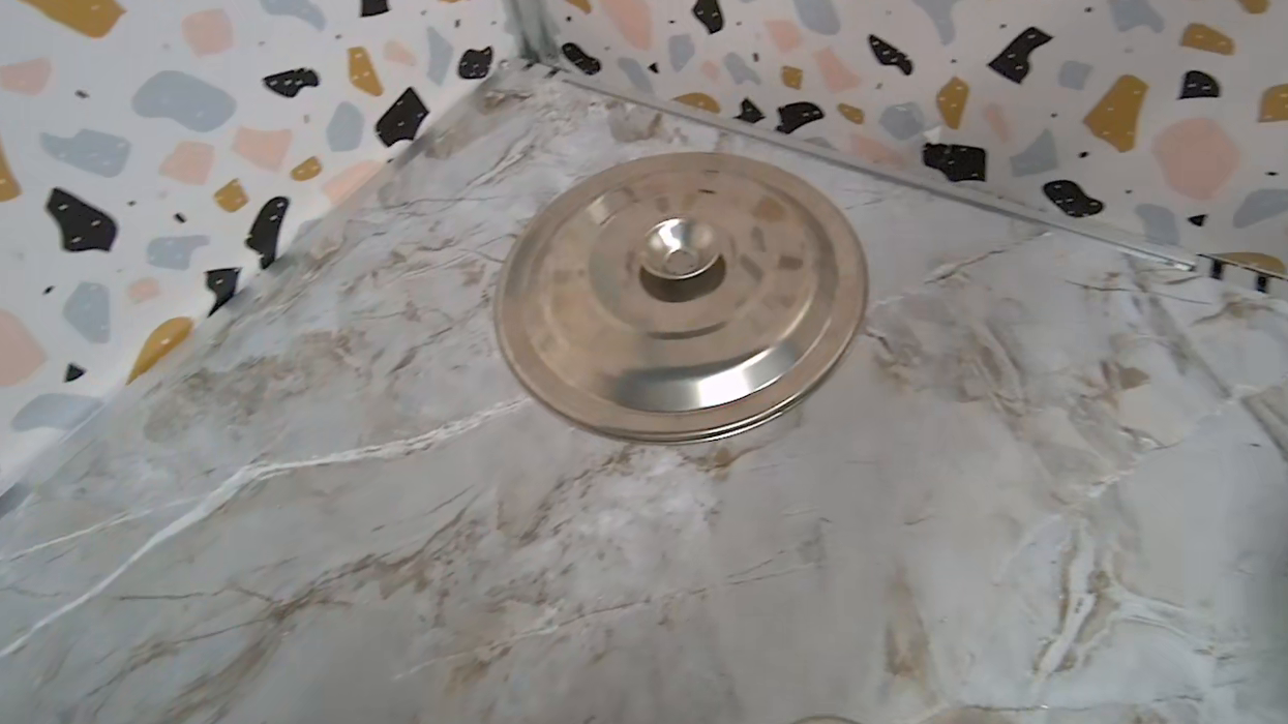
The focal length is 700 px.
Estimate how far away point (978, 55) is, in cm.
52.4
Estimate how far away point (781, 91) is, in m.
0.622
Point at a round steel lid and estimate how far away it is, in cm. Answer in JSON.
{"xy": [681, 292], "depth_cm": 46.6}
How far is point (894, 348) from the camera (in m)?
0.457
